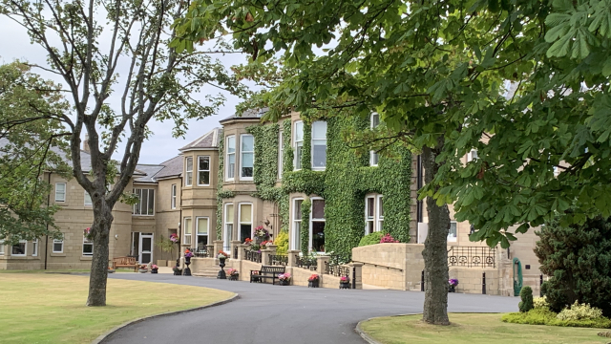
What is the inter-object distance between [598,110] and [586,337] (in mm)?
9271

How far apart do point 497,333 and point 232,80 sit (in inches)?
388

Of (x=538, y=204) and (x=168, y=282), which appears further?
(x=168, y=282)

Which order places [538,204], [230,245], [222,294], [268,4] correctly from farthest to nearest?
[230,245] → [222,294] → [268,4] → [538,204]

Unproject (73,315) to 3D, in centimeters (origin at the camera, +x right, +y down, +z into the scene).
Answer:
(-558, 347, 1609)

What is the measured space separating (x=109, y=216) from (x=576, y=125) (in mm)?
15185

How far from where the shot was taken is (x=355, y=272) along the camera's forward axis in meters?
27.7

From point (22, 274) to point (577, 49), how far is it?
37630 millimetres

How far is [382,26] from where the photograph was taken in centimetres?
973

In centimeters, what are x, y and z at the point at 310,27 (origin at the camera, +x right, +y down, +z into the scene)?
(7, -182, 841)

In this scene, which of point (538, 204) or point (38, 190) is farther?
point (38, 190)

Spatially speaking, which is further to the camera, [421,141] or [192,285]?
[192,285]

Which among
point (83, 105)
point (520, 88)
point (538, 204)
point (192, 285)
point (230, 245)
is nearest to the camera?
point (538, 204)

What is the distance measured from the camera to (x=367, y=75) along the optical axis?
1034 centimetres

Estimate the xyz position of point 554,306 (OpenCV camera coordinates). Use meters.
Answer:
(5.97, 3.22, 16.02)

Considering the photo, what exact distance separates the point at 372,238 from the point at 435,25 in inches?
921

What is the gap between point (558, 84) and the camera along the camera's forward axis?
5996mm

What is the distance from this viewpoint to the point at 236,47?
8266 mm

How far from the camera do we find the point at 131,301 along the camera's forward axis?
2028cm

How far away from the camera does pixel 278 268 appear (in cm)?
3141

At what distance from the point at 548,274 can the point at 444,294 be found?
10.7 ft

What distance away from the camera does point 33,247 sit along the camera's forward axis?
4612 cm

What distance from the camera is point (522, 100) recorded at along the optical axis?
6555 millimetres
